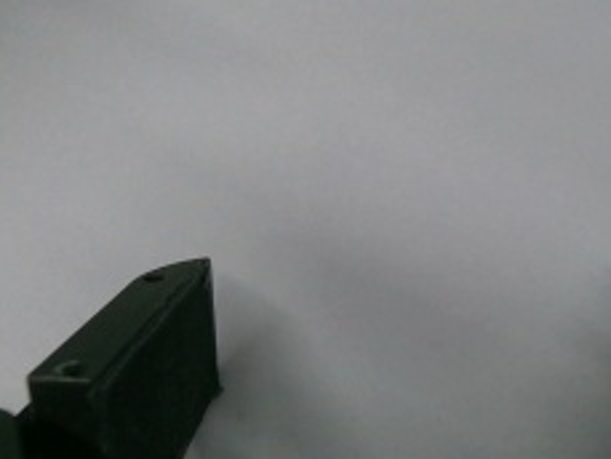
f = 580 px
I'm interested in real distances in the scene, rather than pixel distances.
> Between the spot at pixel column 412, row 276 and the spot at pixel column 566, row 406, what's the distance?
3.6 centimetres
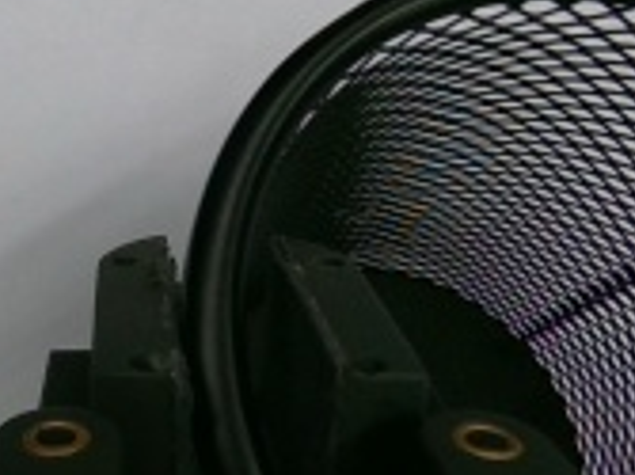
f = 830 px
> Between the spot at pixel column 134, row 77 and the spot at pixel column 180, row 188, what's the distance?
3.2 centimetres
